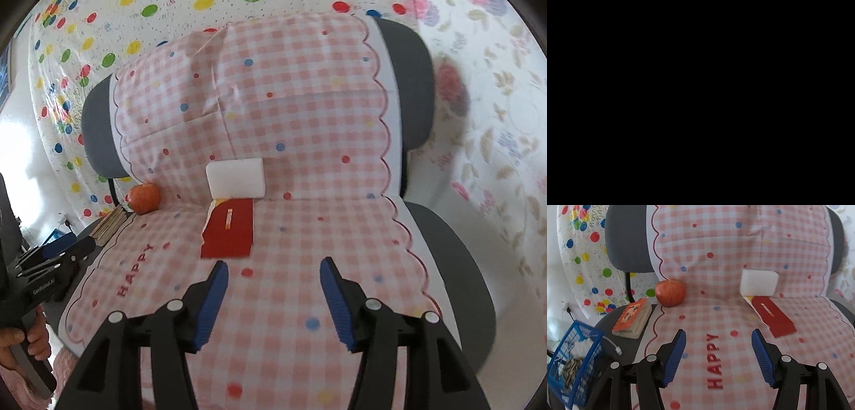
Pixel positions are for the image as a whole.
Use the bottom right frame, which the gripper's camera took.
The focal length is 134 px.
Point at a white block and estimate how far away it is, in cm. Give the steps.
Position in the image: (759, 282)
Edge pixels: (758, 296), (760, 270)
Apparent span = sqrt((760 - 758)^2 + (296 - 270)^2) = 26 px
Actual span: about 7.0 cm
Depth = focal length * actual span / apparent span = 134 * 7.0 / 26 = 36.1 cm
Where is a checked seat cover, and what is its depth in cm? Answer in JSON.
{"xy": [814, 346], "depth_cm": 22.1}
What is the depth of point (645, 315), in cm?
28.0
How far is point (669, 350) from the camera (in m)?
0.09
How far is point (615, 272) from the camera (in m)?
0.42
